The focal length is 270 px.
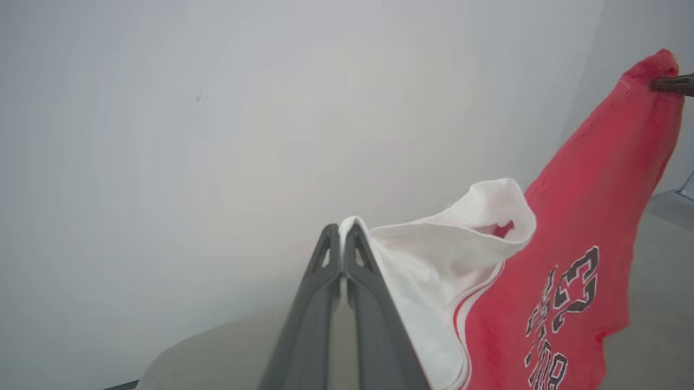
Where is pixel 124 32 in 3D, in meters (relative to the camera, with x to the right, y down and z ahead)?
(-0.272, -0.193, 0.316)

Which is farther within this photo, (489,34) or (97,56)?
(489,34)

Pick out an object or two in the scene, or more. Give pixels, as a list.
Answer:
- white sleeve [434, 254]

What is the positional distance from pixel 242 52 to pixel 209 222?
281 millimetres

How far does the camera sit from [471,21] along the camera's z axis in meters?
0.401

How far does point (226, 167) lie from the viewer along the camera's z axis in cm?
43.4

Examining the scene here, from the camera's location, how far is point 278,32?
35.4cm

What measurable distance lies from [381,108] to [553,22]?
0.326 metres

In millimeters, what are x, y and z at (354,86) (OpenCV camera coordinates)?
(16, -157, 416)

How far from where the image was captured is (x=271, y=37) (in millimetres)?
356

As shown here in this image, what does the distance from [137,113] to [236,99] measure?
13.9 cm

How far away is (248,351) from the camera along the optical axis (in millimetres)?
388

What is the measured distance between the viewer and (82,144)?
372 millimetres

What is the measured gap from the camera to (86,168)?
38.5 centimetres

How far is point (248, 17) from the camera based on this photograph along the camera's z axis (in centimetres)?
33.7

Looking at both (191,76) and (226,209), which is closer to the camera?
(191,76)

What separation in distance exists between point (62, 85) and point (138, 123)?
0.317 feet

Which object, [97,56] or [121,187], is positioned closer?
[97,56]
